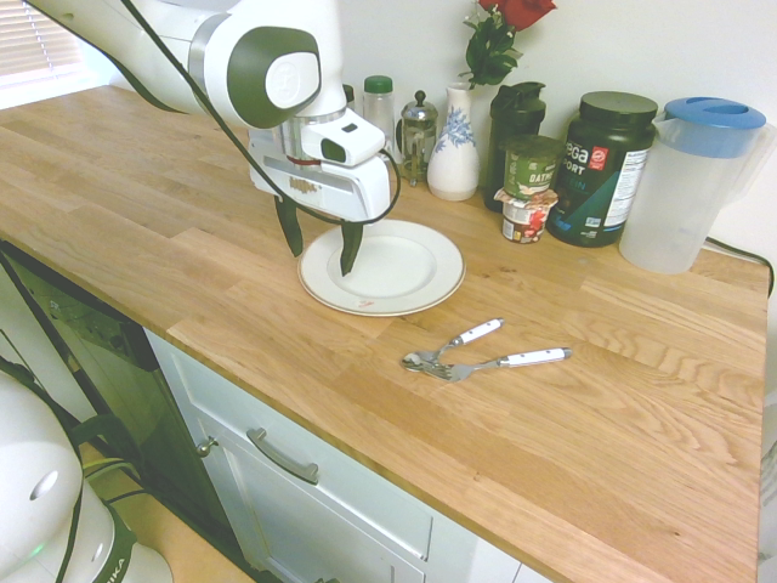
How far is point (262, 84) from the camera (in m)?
0.41
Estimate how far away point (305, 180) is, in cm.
58.3
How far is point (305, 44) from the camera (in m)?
0.43
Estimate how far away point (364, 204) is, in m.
0.55
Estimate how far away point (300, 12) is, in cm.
43.7
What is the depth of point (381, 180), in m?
0.55
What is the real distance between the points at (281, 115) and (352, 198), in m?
0.14
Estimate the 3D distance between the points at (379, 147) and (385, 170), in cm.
2.7
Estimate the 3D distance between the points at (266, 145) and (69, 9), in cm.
24.2
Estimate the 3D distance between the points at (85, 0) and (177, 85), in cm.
8.5
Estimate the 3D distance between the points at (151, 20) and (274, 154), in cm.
19.3
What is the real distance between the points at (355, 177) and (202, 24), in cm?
20.0
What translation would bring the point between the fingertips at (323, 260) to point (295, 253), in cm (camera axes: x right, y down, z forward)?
-4.1, -1.1, 0.7
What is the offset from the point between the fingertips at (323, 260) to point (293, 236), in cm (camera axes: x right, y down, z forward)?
-4.1, -3.3, -1.1
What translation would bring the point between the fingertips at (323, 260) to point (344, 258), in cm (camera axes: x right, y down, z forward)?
3.3, 0.0, -4.4
